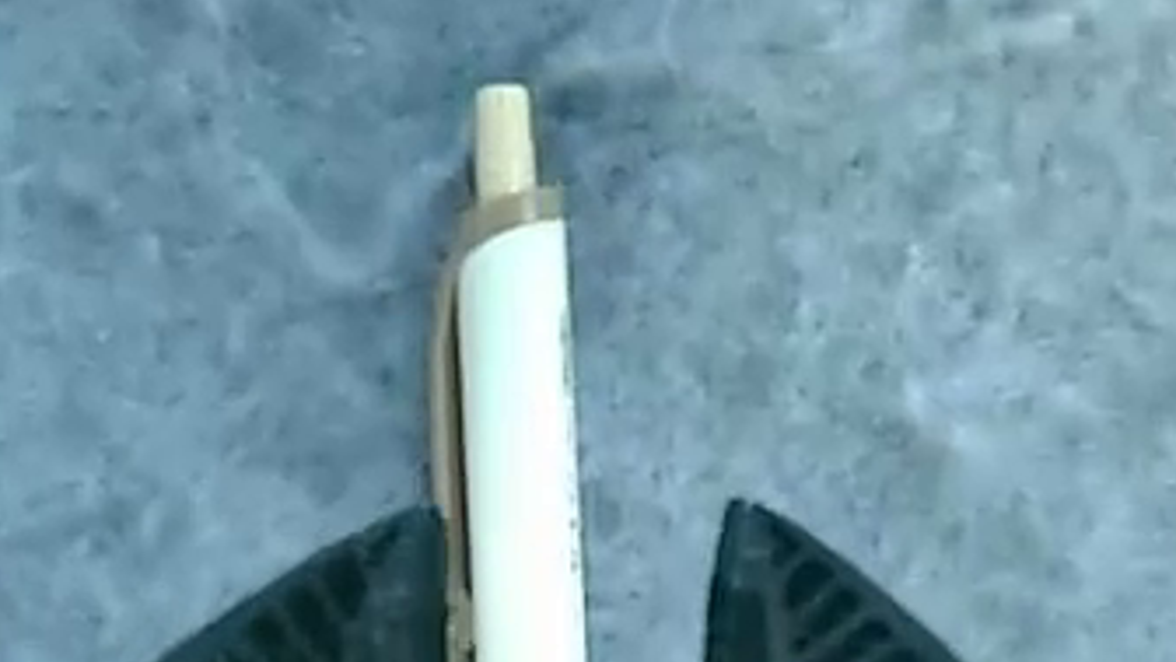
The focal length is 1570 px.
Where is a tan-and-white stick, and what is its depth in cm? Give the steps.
Location: (516, 383)
Opposite edges: (476, 656), (584, 650)
Apparent size = sqrt((584 - 476)^2 + (656 - 650)^2) = 108 px
True size ≈ 1.0 cm
Distance = focal length * true size / apparent size = 1570 * 1.0 / 108 = 14.5 cm
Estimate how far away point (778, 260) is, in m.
0.160
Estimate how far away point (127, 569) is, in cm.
16.0
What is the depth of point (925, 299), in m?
0.160
